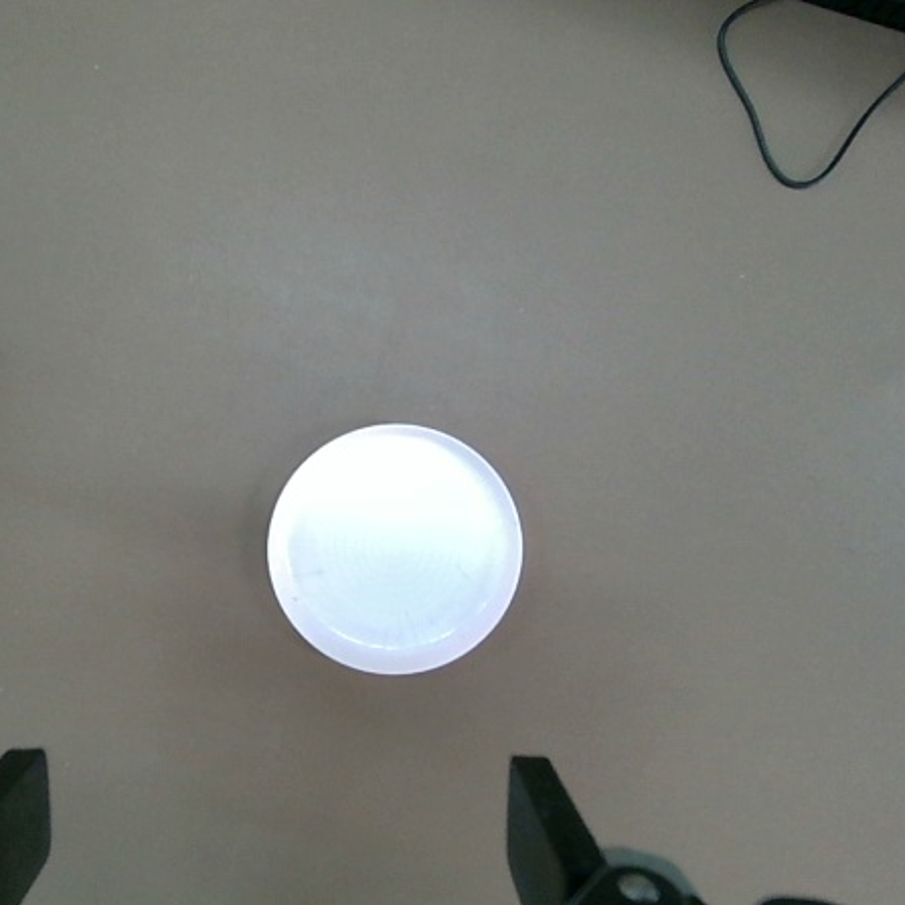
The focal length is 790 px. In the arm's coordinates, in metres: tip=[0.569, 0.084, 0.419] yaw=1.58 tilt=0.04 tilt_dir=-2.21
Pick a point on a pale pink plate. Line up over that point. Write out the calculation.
Pale pink plate: at (395, 549)
Going straight down, the gripper lands at: (336, 519)
Offset right in the image ≈ 0.043 m
Offset up in the image ≈ -0.023 m
Image right, in the arm's axes = (cos(yaw), sin(yaw)) = (cos(1.58), sin(1.58)) = (-0.009, 1.000)
Image up, in the arm's axes = (-sin(yaw), cos(yaw)) = (-1.000, -0.009)
Move = offset right * image right + offset up * image up = 0.043 * (-0.009, 1.000) + (-0.023) * (-1.000, -0.009) = (0.023, 0.043) m
New position = tip + move = (0.569, 0.084) + (0.023, 0.043) = (0.592, 0.127) m
Distance to move = sqrt(0.023^2 + 0.043^2) = 0.049 m
Lined up before the move (within 0.02 m)? 0.049 >= 0.02, so no
